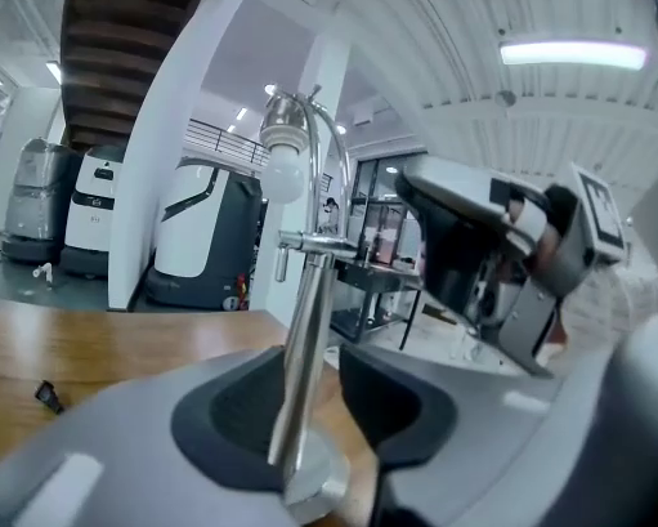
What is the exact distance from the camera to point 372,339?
2.085 m

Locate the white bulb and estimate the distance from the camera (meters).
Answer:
(281, 174), 0.162 meters

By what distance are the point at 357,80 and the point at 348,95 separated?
2.083 ft

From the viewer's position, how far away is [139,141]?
54.7cm

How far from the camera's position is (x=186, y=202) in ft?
3.188

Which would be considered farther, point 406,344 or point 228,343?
point 406,344

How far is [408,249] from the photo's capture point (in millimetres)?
5934

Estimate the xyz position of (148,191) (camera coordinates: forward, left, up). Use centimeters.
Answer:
(91.4, 118.3, 46.5)

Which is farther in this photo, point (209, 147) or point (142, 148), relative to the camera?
point (209, 147)

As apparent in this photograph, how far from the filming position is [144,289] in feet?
3.363

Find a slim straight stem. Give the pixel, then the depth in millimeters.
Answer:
(307,334), 114 millimeters

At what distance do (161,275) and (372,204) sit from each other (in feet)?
21.983

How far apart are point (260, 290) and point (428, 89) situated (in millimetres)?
2503

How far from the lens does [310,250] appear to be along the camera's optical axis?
10.8 cm

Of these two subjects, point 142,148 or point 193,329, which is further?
point 142,148

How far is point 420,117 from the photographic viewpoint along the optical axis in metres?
1.777

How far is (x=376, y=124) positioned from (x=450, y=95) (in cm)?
429.4

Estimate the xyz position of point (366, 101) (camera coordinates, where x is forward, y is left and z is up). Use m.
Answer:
(4.107, -1.079, 4.211)

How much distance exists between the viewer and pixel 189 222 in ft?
3.286
